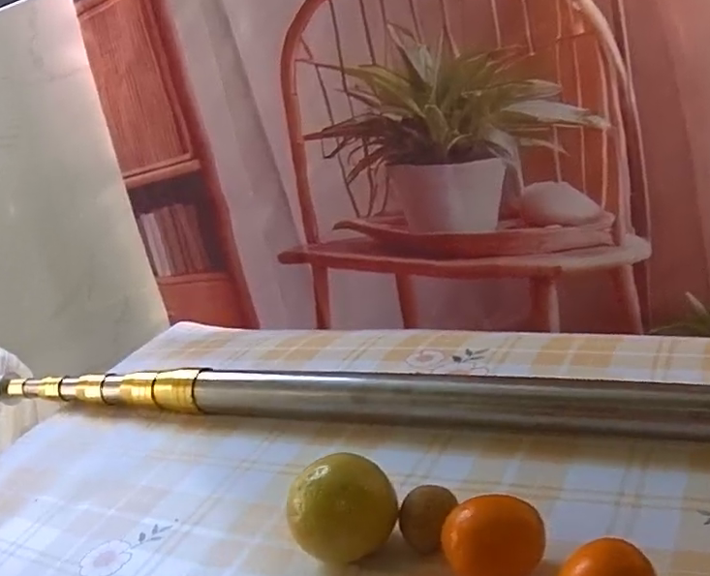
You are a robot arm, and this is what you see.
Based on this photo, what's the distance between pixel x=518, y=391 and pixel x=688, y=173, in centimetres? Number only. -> 43.5
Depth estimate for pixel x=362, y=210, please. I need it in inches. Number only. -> 34.8
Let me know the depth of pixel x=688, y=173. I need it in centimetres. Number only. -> 67.0
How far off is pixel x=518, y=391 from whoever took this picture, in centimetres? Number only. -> 35.8
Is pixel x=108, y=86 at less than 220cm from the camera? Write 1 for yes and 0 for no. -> 1
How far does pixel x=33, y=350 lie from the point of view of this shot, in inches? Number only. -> 52.4
